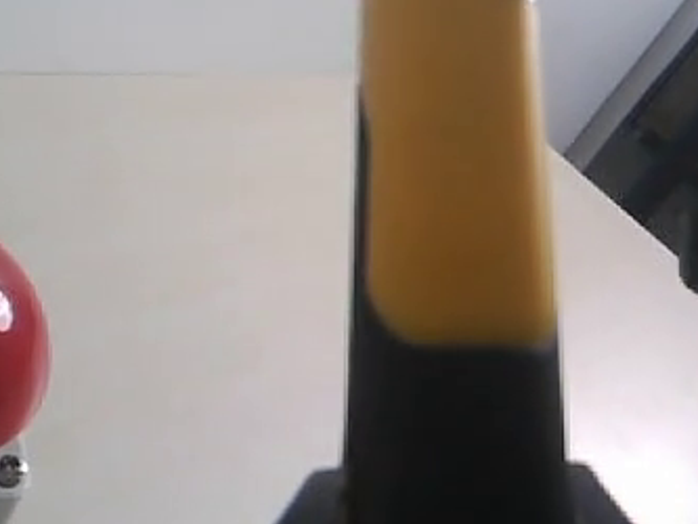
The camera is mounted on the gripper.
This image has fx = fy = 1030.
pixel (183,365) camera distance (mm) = 449
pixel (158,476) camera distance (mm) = 389
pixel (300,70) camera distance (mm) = 756
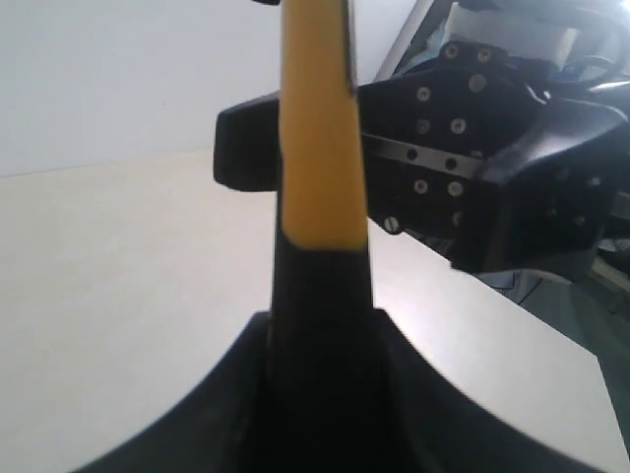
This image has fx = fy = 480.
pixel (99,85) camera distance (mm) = 524
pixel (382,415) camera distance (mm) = 72
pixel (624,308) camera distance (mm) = 1955
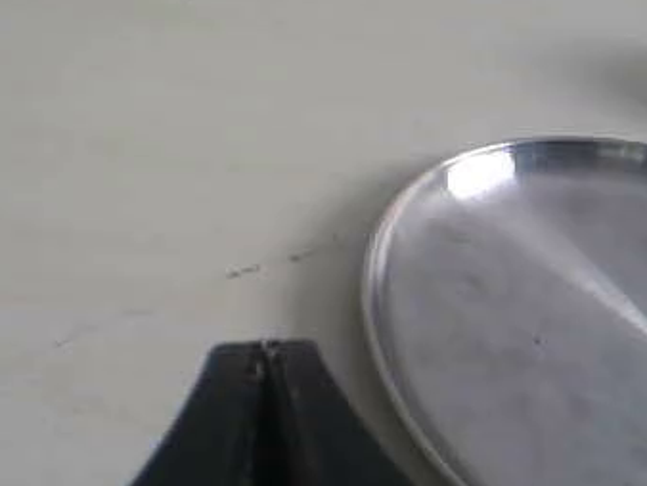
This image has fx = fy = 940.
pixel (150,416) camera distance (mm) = 304
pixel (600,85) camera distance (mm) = 537
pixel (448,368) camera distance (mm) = 338
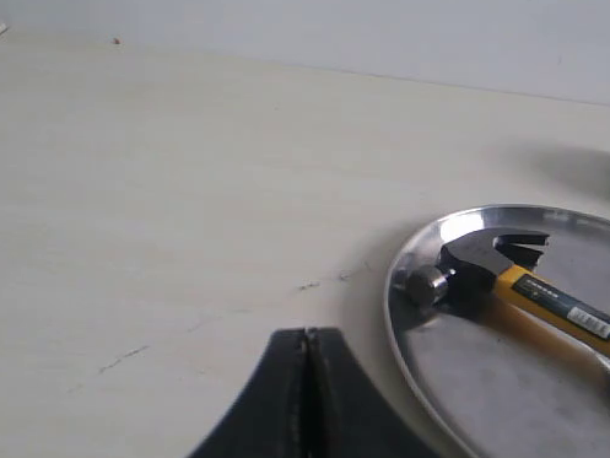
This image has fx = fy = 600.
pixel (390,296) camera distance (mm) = 351
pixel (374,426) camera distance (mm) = 81
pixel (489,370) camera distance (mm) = 325
